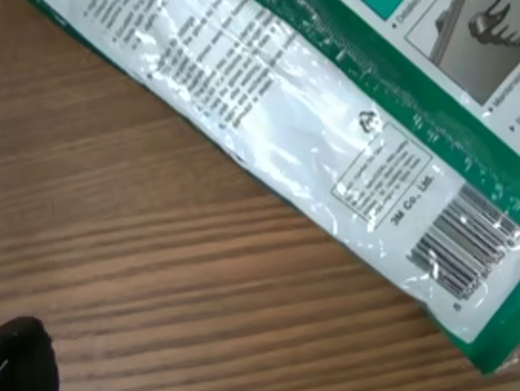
Suppose a robot drags the barcode a little to the left. Relative to the image, is that away from the centre or toward the centre?
Answer:
toward the centre
Which way should I slide the crop box to centre the barcode, left or right?
Answer:
right
